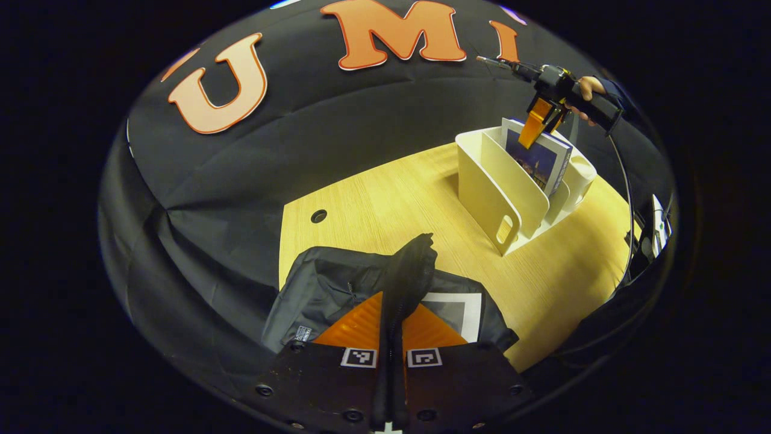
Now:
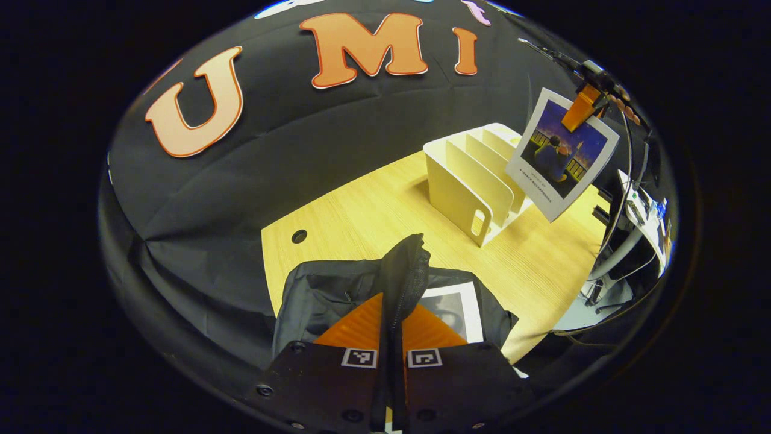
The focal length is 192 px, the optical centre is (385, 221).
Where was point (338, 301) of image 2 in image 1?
[340, 290]
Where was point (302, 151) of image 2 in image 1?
[330, 132]
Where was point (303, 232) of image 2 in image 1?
[324, 213]
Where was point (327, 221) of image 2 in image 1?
[349, 204]
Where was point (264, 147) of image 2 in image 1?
[290, 127]
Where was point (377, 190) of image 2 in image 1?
[405, 178]
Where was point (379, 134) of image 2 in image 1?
[413, 119]
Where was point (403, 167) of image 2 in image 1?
[435, 157]
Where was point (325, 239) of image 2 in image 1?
[343, 222]
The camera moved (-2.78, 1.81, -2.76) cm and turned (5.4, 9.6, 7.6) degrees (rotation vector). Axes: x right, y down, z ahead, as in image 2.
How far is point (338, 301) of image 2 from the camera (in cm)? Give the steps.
Same point in image 1: (340, 290)
Lens distortion: too large to triangulate
Depth: about 31.1 cm
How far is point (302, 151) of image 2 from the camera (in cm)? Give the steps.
Same point in image 1: (330, 132)
Lens distortion: too large to triangulate
Depth: about 48.8 cm
